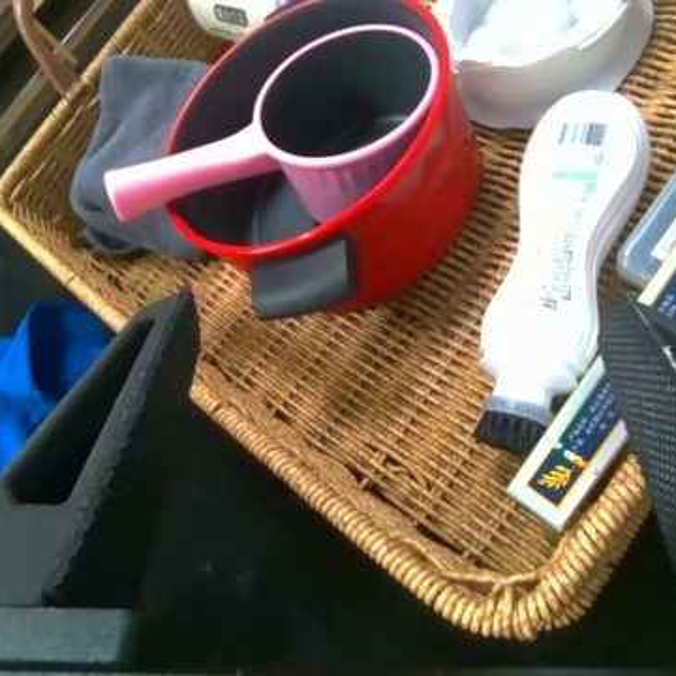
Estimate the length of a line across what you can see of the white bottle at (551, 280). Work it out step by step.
Physical size ≈ 14.5 cm
Edges: (503, 448), (606, 93)
Size in the image = √((606 - 503)² + (448 - 93)²) = 370 px
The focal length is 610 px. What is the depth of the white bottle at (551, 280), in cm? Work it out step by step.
Depth = focal length × physical size / size in the image = 610 × 14.5 / 370 = 23.9 cm
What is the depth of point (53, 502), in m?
0.082
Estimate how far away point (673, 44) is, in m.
0.280
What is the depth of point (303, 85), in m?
0.301
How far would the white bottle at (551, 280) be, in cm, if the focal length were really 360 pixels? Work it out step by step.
Depth = focal length × physical size / size in the image = 360 × 14.5 / 370 = 14.1 cm
